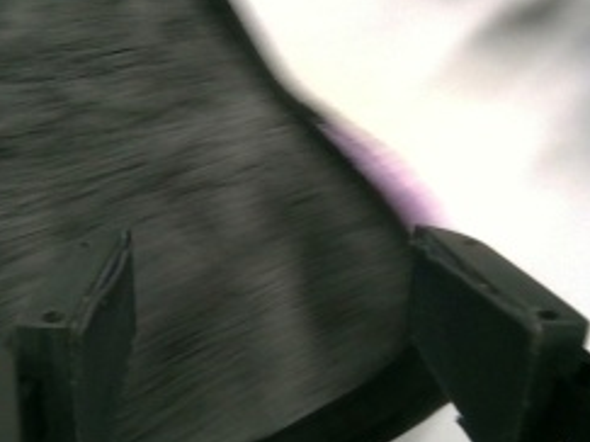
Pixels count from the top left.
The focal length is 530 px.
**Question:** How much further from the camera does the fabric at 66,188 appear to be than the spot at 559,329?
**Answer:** by 0.100 metres

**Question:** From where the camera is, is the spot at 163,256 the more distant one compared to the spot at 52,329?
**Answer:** yes

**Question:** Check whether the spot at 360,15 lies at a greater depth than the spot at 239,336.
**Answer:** yes

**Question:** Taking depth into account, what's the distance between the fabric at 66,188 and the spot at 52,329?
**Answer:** Somewhere around 0.119 metres.

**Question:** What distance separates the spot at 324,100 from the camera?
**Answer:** Close to 0.225 metres.

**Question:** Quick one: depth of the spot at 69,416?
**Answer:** That's 0.065 metres.

